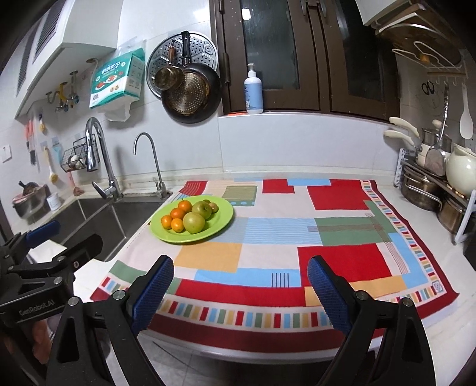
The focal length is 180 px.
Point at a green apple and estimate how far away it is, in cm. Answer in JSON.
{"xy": [194, 223], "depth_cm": 39.3}
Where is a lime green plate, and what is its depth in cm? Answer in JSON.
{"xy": [217, 221], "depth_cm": 44.2}
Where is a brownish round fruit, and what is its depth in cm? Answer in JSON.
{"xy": [177, 213], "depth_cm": 44.6}
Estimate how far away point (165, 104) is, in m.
0.54
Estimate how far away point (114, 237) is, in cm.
45.3
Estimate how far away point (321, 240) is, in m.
0.36
